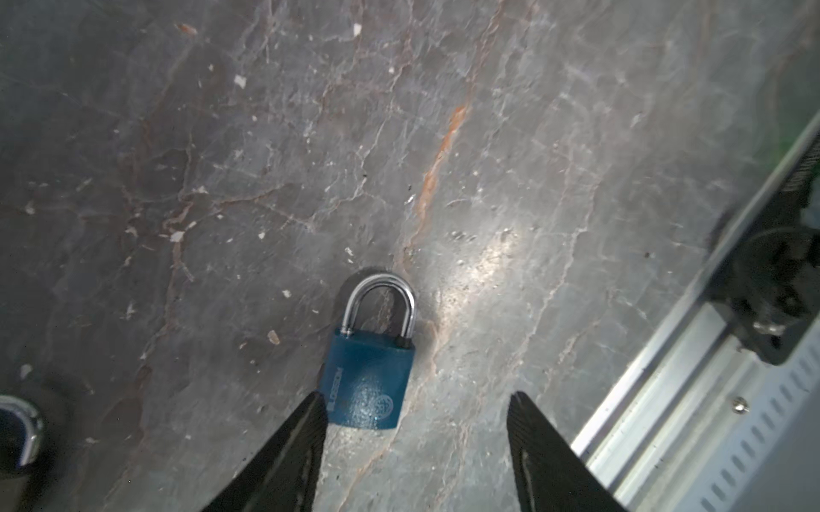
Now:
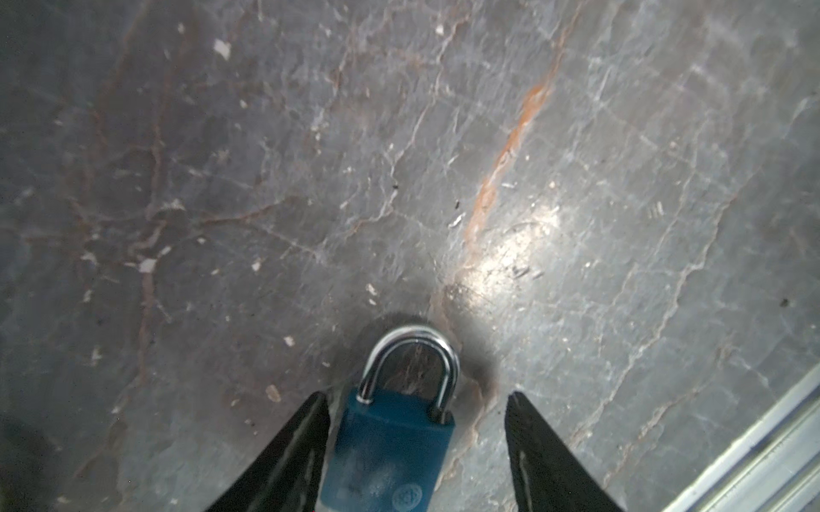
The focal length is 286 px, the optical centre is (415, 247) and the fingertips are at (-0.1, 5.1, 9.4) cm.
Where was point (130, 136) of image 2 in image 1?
[170, 141]
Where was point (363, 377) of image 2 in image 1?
[345, 316]
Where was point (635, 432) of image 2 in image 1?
[555, 359]
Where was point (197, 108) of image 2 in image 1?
[220, 121]
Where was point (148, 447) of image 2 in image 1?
[169, 388]
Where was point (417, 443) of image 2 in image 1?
[388, 362]
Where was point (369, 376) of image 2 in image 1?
[350, 312]
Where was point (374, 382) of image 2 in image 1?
[353, 318]
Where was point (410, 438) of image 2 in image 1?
[382, 358]
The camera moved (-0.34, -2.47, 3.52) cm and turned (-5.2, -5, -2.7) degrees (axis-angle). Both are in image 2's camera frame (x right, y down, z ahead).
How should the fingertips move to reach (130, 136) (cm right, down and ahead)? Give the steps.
In image 1: (170, 141)
Lens distortion: small
With the camera's turn undone = (170, 141) rotated by (5.2, 5, 2.7) degrees = (208, 108)
Parallax in x = 208 − 130 = 78 px
Pixels from centre = 208 − 415 = -207 px
Depth = (focal length × move right − pixels from centre × move ahead) / parallax = (286 × (-0.34) − (-207) × 3.52) / 78 = (-97.24 − (-728.64)) / 78 = 631.4 / 78 = 8.1 cm
Right of the camera ≈ -8.1 cm
Down from the camera ≈ -2.9 cm
From the fingertips = (right, down, depth) − fingertips = (-8.1, -2.9, 8.1) − (-0.1, 5.1, 9.4) = (-8.0, -8.0, -1.3) cm
Between the fingers? no
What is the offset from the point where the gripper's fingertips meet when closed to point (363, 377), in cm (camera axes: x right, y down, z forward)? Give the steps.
In image 1: (345, 316)
Lens distortion: small
With the camera's turn undone = (345, 316) rotated by (5.2, 5, 2.7) degrees = (369, 285)
Parallax in y = 285 − 377 = -92 px
Pixels from centre = 285 − 247 = 38 px
Depth = (focal length × move down − pixels from centre × move ahead) / parallax = (286 × (-2.47) − 38 × 3.52) / (-92) = (-706.42 − 133.76) / (-92) = -840.18 / (-92) = 9.1 cm
Right of the camera ≈ -1.7 cm
Down from the camera ≈ 3.9 cm
From the fingertips = (right, down, depth) − fingertips = (-1.7, 3.9, 9.1) − (-0.1, 5.1, 9.4) = (-1.6, -1.2, -0.3) cm
Between the fingers? maybe
